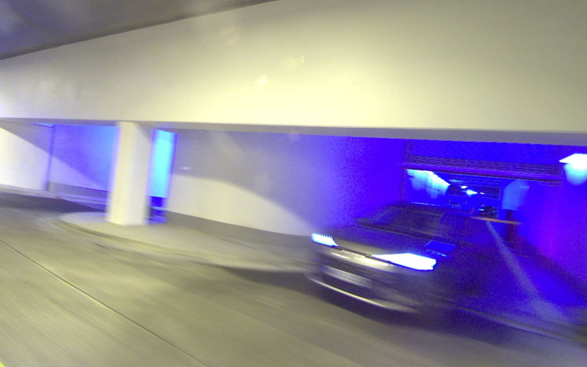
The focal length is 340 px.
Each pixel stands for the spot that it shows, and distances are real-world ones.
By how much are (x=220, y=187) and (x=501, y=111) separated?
6087 mm

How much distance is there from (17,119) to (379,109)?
12209 mm

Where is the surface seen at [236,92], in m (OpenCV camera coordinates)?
(-1.01, -1.54, 6.03)

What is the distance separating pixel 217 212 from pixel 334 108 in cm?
441

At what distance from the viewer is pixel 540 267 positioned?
945cm

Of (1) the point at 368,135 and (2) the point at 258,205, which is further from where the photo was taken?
(2) the point at 258,205

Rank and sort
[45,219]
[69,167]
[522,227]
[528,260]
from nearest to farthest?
1. [45,219]
2. [528,260]
3. [69,167]
4. [522,227]

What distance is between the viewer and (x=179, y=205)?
29.2ft

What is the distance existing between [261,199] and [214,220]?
1336 mm

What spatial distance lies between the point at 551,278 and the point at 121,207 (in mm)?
10414

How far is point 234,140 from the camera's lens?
26.5ft

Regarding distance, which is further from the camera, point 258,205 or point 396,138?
point 258,205

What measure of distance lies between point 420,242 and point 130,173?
20.7ft

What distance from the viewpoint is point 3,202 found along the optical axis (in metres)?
9.84

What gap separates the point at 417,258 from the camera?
4249mm

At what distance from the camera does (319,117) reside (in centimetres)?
512

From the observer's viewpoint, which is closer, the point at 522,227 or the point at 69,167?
the point at 69,167

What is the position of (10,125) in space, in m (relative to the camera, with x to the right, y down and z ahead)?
(-10.73, -2.12, 13.12)

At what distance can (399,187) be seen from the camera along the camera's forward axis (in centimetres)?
1158

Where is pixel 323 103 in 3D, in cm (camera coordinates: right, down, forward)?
(45, -116, 511)

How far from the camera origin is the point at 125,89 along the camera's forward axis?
25.8 feet

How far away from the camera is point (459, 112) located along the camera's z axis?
4.11 meters

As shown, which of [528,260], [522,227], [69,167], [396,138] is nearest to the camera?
[396,138]
